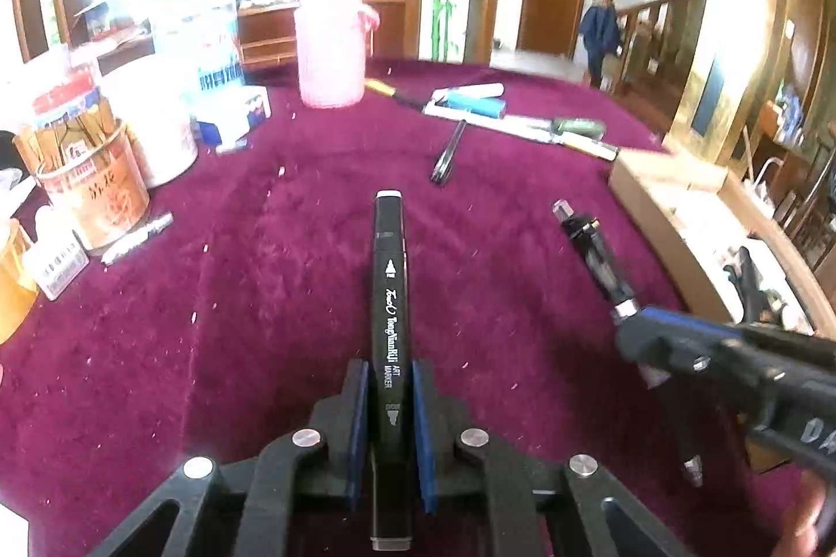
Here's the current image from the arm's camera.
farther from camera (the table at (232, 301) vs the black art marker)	the table
